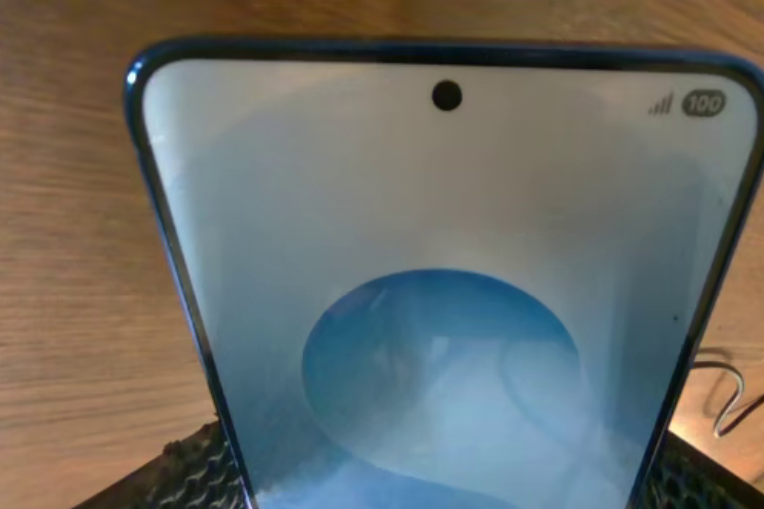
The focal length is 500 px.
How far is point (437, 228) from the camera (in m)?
0.06
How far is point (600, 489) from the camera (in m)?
0.09
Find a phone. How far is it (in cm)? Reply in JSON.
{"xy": [452, 209], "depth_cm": 6.1}
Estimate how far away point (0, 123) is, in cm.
9.1
